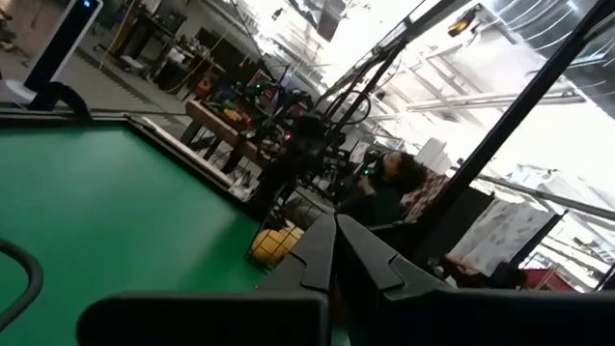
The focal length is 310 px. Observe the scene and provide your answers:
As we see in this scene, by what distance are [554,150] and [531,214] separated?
154.9cm

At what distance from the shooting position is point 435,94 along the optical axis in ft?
14.55

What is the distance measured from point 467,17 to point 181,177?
343.5cm

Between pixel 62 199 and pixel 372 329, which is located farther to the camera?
pixel 62 199

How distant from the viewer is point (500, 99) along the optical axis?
11.933ft

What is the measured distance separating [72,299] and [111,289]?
3.8cm

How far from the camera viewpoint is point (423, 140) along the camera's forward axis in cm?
449.1

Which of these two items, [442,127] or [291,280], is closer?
[291,280]

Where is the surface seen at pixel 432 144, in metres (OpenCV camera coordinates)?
(1.714, -0.391, 4.291)

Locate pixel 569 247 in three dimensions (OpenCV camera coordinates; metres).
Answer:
(2.899, 0.830, 3.406)

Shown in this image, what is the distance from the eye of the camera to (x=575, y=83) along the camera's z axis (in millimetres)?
2340

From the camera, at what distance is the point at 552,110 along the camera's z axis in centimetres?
317.8

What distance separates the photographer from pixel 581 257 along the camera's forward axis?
3.29 meters

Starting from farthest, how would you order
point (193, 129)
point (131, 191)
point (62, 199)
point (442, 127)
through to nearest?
point (442, 127)
point (193, 129)
point (131, 191)
point (62, 199)

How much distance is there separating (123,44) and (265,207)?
5076 mm

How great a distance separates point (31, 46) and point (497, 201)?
16.286 ft

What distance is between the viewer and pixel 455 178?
0.77 m

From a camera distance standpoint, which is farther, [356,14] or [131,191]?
[356,14]

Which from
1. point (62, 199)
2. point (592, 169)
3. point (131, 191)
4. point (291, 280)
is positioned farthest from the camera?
point (592, 169)

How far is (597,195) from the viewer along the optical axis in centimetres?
348.9

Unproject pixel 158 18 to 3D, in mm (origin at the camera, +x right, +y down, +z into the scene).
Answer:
(-2214, -2292, 4646)

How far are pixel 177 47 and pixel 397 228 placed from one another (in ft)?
16.06

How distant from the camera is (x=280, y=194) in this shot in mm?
756
